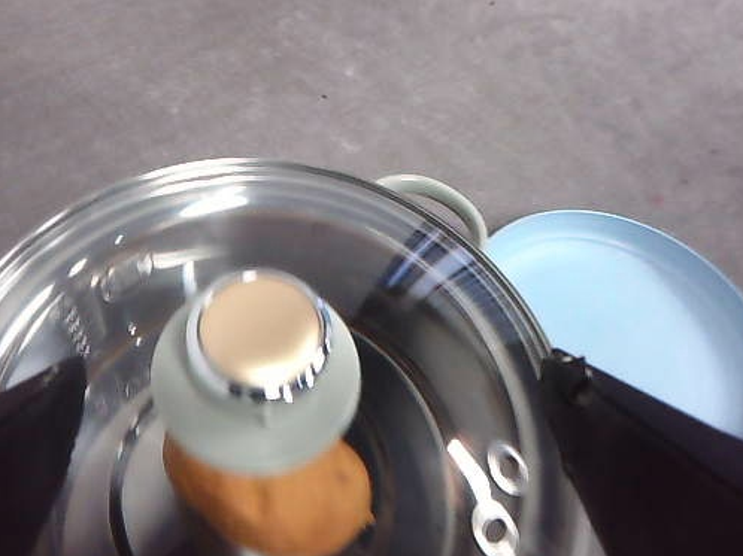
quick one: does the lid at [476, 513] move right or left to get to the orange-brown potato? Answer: Left.
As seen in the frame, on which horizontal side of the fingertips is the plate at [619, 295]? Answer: Right.
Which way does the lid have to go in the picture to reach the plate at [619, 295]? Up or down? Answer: Up.
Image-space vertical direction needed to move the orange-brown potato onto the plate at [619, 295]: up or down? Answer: Up.
